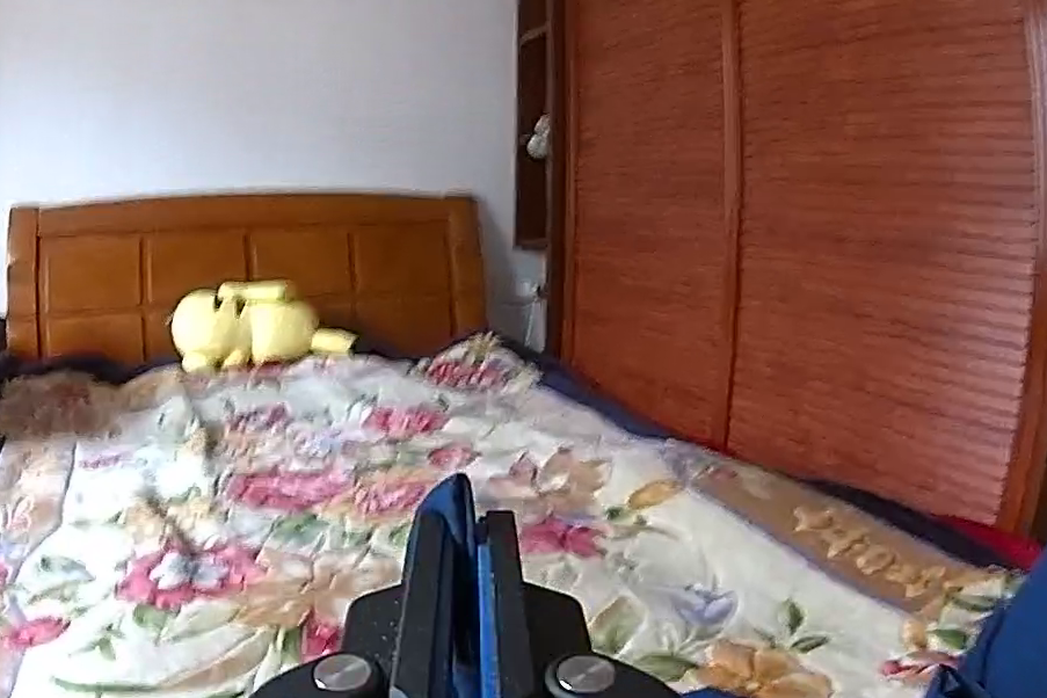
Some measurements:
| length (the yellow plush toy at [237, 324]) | 38cm. |
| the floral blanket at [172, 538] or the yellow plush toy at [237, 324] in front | The floral blanket. |
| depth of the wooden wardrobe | 108cm. |
